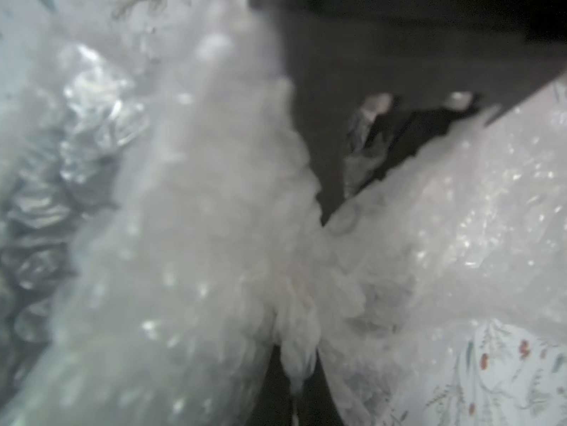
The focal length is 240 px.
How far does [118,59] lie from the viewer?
0.086m

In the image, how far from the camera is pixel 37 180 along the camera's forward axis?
7.7 centimetres

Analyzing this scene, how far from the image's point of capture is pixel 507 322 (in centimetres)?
17.9

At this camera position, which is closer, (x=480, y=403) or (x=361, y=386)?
(x=361, y=386)

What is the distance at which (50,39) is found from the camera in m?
0.078

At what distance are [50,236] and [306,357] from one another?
89mm

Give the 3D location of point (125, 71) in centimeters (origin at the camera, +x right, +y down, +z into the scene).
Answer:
(-5.6, -4.7, 8.7)

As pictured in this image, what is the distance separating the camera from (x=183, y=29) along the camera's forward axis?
96mm

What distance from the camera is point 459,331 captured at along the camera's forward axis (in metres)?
0.157

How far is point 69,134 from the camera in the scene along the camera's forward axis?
8.1cm

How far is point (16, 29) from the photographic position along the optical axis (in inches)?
2.97

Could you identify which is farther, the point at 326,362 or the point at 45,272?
the point at 326,362

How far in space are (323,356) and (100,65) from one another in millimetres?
143

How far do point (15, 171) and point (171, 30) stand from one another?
0.226 feet

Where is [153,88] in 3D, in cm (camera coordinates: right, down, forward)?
(-4.9, -4.4, 9.2)

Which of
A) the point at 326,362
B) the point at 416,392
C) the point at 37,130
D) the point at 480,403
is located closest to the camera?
the point at 37,130

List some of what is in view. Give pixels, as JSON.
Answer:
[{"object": "wrap", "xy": [215, 228]}]
